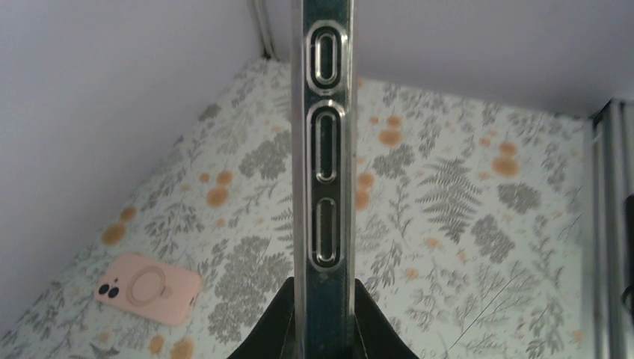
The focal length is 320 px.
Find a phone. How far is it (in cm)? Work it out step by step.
Position in the image: (146, 287)
Edges: (138, 315), (157, 261)
Size in pixels = sqrt((157 - 138)^2 + (315 - 261)^2) = 57 px
True size ≈ 7.7 cm
Depth = focal length * true size / size in pixels = 320 * 7.7 / 57 = 43.2 cm
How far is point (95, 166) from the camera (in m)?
0.512
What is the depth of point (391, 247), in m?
0.472
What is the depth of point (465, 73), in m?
0.656
